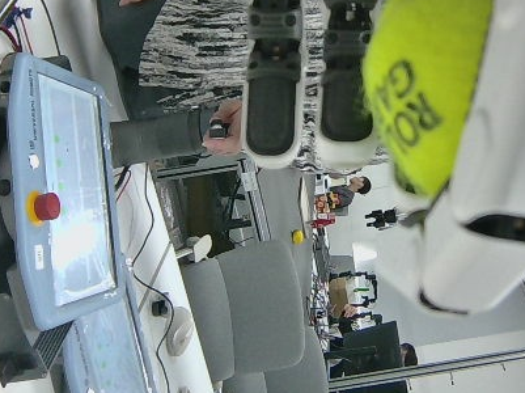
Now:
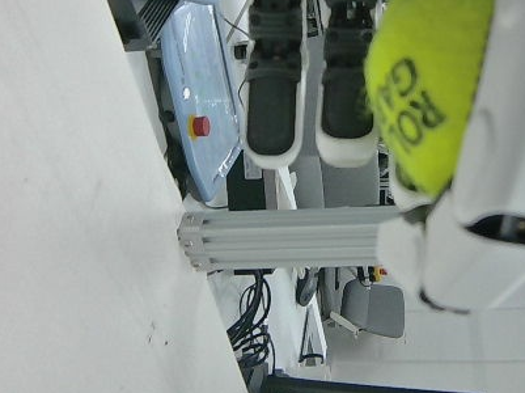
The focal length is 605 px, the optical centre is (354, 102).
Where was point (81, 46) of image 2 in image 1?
out of view
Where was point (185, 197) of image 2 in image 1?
out of view
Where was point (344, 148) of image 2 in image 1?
moved
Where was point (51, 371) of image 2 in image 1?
out of view
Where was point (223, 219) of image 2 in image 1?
out of view
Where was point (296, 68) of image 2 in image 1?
moved
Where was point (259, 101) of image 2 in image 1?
moved
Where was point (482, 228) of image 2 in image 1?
on the gripper
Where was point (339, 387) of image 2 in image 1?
out of view
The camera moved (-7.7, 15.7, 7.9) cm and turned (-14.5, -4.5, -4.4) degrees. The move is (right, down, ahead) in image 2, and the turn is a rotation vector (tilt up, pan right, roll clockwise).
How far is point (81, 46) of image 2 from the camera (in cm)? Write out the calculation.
Match in image 1: out of view, so can't triangulate
Estimated depth ≈ 49.8 cm
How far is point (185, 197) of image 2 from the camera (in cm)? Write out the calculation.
Match in image 1: out of view, so can't triangulate
Estimated depth ≈ 86.9 cm
